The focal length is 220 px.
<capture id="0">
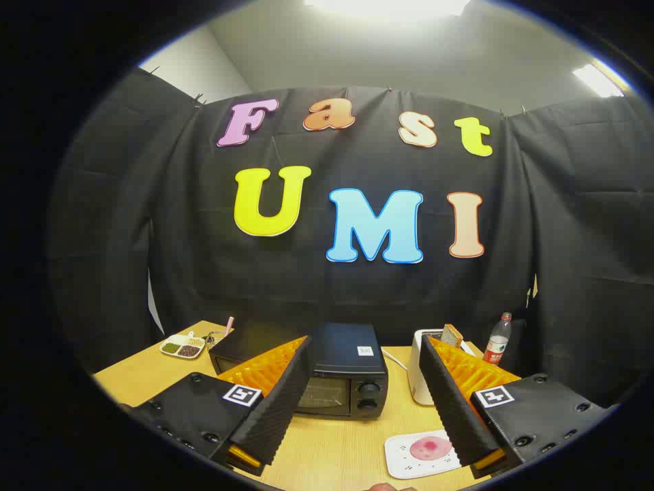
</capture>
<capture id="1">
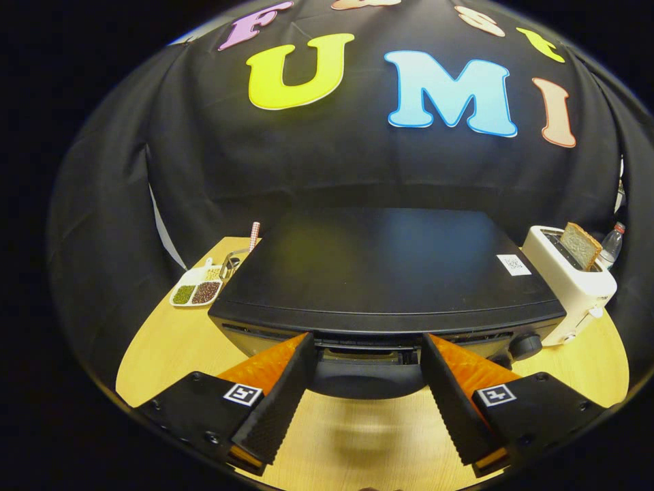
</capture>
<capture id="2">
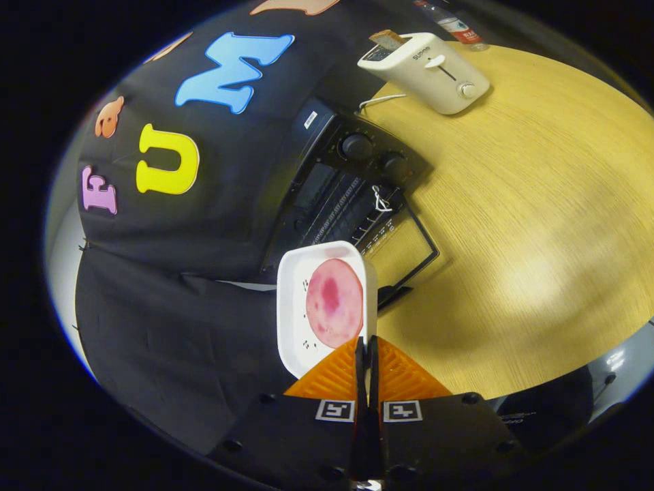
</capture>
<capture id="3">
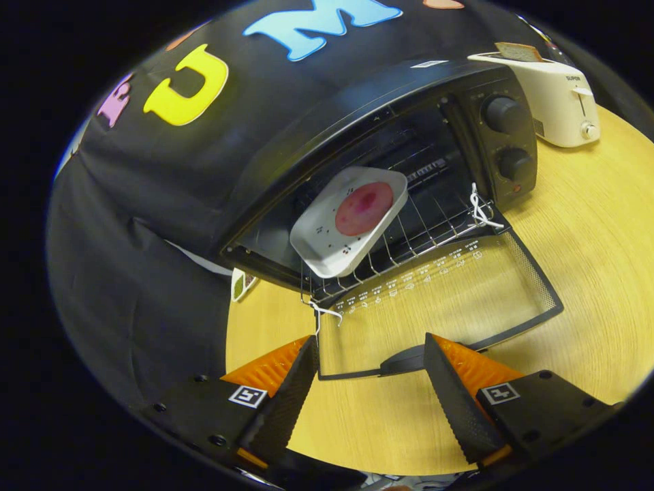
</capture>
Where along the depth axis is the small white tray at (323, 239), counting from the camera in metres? 0.281
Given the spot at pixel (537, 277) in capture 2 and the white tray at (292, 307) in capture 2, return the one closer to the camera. spot at pixel (537, 277) in capture 2
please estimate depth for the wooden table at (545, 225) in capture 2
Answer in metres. 0.138
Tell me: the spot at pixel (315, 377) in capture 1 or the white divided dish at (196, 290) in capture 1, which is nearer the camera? spot at pixel (315, 377) in capture 1
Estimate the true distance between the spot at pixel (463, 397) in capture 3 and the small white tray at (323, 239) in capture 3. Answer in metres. 0.248
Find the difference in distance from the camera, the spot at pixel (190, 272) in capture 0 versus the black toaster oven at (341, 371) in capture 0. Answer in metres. 0.469
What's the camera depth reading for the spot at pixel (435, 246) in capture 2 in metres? 0.271
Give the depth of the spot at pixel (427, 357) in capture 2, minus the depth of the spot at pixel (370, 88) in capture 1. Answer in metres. -0.144
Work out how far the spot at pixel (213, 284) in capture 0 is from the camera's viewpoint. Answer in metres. 0.767
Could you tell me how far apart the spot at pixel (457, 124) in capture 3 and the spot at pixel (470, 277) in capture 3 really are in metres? 0.175
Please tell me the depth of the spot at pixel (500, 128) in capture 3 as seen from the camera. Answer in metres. 0.101
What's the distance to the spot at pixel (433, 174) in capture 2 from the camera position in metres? 0.312
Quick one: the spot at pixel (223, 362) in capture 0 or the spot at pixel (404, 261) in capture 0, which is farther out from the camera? spot at pixel (404, 261) in capture 0
